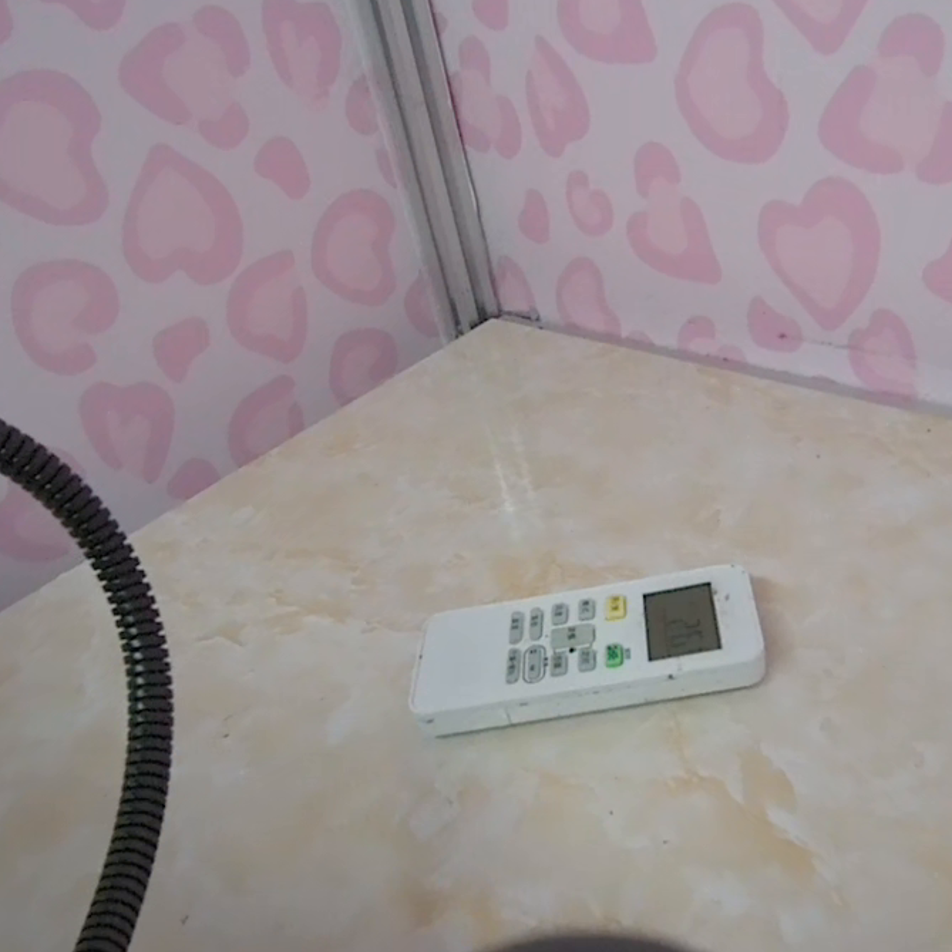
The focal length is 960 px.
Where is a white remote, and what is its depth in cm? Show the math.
Pixel: (615, 645)
Endpoints: (413, 678), (759, 621)
Size in pixels = √((759 - 413)² + (678 - 621)²) = 351 px
Actual size ≈ 13.0 cm
Distance = focal length × actual size / size in pixels = 960 × 13.0 / 351 = 35.6 cm
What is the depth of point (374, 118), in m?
0.640
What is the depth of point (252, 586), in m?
0.454
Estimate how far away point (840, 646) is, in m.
0.355
